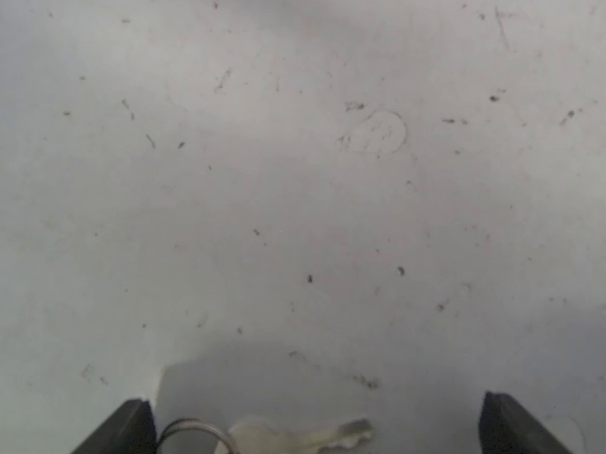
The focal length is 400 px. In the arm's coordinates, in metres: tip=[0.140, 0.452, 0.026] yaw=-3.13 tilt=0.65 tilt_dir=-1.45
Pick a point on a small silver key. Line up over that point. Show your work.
Small silver key: at (274, 450)
Where the gripper would land: (311, 406)
Offset right in the picture ≈ -0.009 m
Offset up in the picture ≈ -0.010 m
Picture right, in the arm's axes = (cos(yaw), sin(yaw)) = (cos(-3.13), sin(-3.13)) = (-1.000, -0.012)
Picture up, in the arm's axes = (-sin(yaw), cos(yaw)) = (0.012, -1.000)
Move = offset right * picture right + offset up * picture up = -0.009 * (-1.000, -0.012) + (-0.010) * (0.012, -1.000) = (0.009, 0.010) m
Goal = tip + move = (0.140, 0.452) + (0.009, 0.010) = (0.149, 0.462) m
Length of the move = sqrt(0.009^2 + 0.010^2) = 0.013 m
Lined up to begin with (within 0.02 m)? 0.013 < 0.02, so yes
